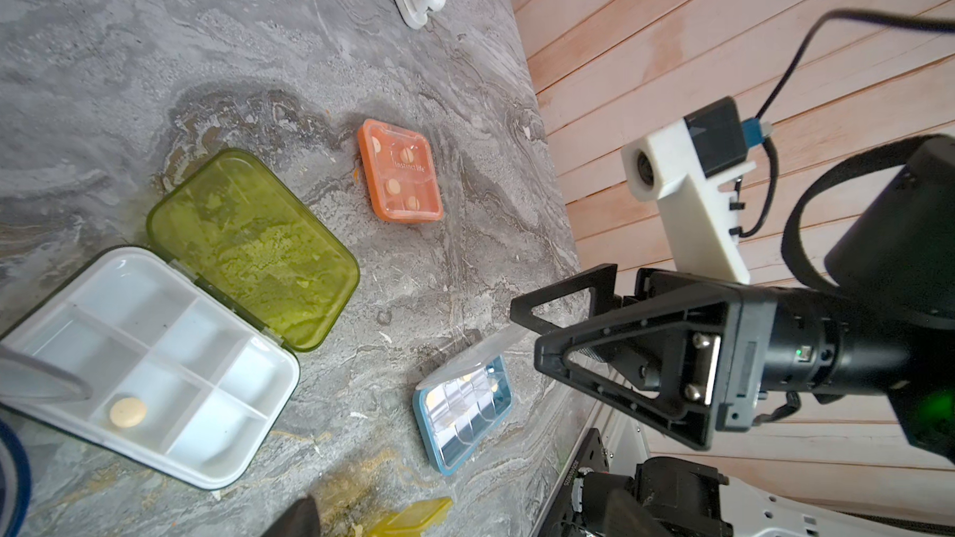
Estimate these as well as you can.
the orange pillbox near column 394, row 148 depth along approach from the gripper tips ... 22.5 centimetres
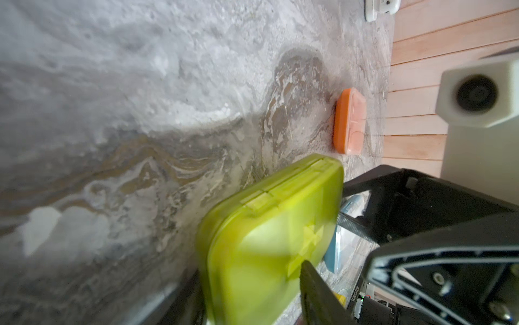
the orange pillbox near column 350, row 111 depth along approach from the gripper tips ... 13.5 centimetres
